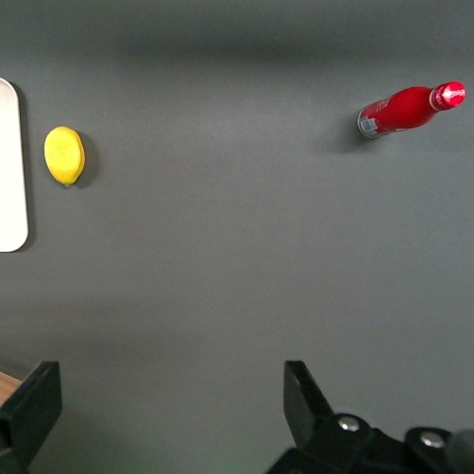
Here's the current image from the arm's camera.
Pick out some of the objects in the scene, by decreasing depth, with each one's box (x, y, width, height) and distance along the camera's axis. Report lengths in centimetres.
yellow lemon: [44, 126, 41, 60], 56.1 cm
red bottle: [357, 82, 109, 56], 47.0 cm

